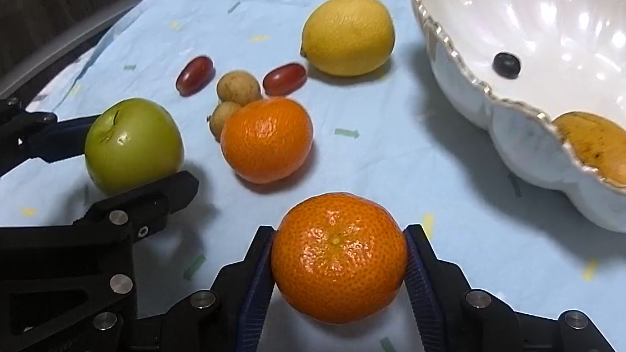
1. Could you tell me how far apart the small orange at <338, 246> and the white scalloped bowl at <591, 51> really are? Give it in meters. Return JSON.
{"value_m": 0.298}
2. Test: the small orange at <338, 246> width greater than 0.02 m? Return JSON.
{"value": true}
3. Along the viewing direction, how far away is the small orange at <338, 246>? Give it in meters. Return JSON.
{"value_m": 0.096}
